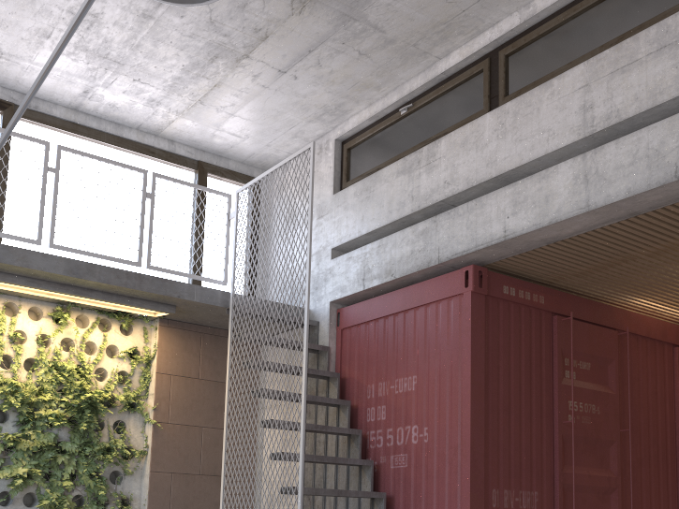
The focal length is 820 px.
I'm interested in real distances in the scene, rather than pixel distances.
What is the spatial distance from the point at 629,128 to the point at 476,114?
156 centimetres

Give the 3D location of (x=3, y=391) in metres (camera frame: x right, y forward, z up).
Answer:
(-3.08, 7.40, -1.24)

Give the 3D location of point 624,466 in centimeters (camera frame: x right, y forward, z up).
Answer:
(270, 757, -198)

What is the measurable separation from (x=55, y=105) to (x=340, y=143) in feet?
9.48

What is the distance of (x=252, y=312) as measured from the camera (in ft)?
24.7

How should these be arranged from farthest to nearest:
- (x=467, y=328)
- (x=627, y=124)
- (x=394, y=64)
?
(x=394, y=64) > (x=467, y=328) > (x=627, y=124)

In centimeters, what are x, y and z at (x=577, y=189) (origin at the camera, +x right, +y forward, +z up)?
(169, 604, 45)

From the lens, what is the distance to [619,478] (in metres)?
7.41

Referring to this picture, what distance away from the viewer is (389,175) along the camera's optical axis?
7954 mm

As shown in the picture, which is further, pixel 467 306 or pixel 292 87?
pixel 292 87

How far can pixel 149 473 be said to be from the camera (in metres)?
7.94

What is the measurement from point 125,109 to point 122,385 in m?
2.79

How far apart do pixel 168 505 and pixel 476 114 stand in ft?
15.4

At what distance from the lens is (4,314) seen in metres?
7.71

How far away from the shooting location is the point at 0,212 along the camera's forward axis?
7960 millimetres

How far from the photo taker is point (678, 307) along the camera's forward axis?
26.8 feet

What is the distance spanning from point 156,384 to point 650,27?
537 centimetres

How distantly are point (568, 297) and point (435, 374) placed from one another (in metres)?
1.54

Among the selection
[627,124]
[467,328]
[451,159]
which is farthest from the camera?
[451,159]

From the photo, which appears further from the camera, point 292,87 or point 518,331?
point 292,87

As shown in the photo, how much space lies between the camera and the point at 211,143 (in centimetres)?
934

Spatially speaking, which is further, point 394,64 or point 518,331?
point 394,64

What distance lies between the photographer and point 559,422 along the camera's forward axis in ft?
23.3
